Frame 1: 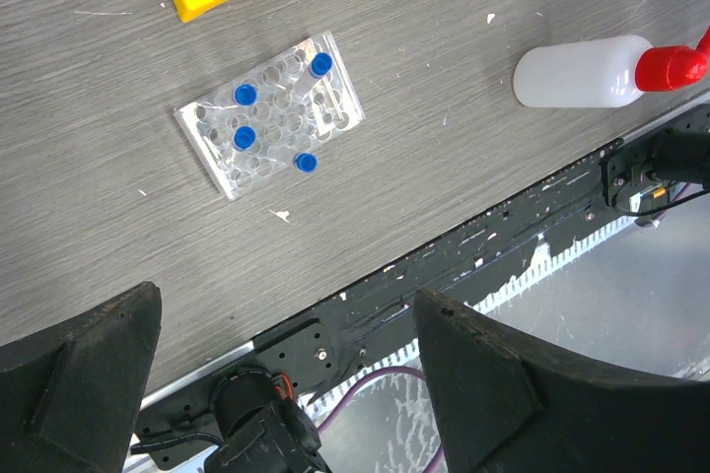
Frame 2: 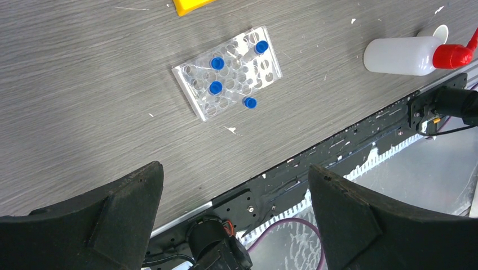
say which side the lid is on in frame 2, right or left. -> Right.
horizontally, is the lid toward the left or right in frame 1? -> Right.
